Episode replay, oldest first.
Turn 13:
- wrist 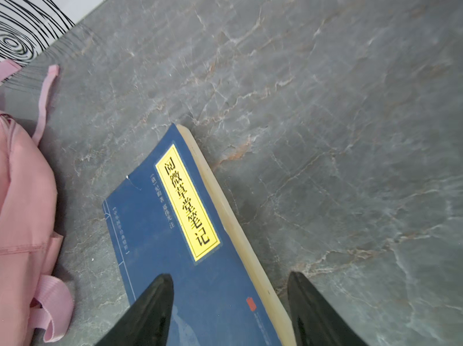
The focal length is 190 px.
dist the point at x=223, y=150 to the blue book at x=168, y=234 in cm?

Around 8.4 cm

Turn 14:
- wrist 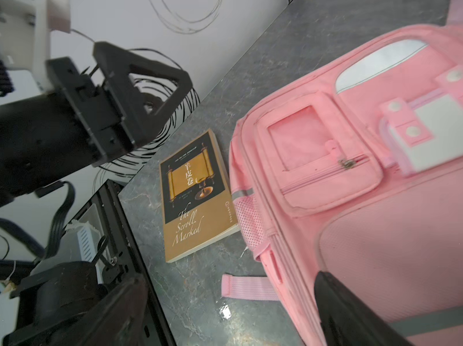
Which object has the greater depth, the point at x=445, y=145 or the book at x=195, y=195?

The book at x=195, y=195

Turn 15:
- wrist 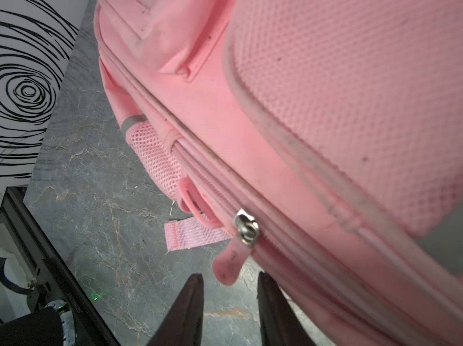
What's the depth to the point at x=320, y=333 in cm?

Around 13.3 cm

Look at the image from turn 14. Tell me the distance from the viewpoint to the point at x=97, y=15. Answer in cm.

Around 35.7 cm

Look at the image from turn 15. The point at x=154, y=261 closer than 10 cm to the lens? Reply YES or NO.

NO

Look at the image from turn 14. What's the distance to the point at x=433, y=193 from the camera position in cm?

Around 18.4 cm

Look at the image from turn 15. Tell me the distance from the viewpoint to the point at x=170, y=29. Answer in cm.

Around 8.8 cm

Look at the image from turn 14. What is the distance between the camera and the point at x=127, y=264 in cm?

Around 35.9 cm

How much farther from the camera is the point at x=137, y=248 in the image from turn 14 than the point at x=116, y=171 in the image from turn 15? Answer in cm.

13.8 cm

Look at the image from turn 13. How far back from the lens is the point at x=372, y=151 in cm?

Around 12.9 cm

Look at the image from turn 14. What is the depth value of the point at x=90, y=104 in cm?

Around 12.5 cm

